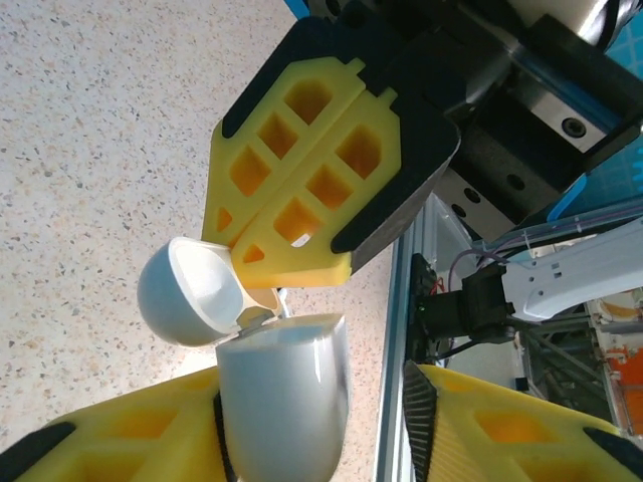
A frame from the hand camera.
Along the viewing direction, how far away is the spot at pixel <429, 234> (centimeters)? ~68.1cm.
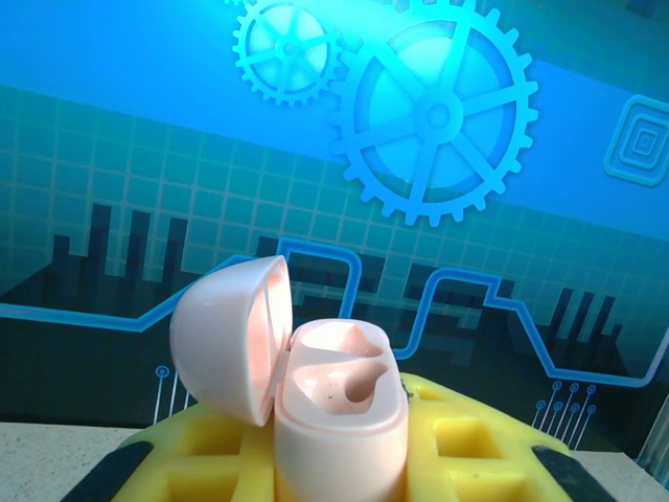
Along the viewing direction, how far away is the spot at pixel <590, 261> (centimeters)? ~63.5cm.
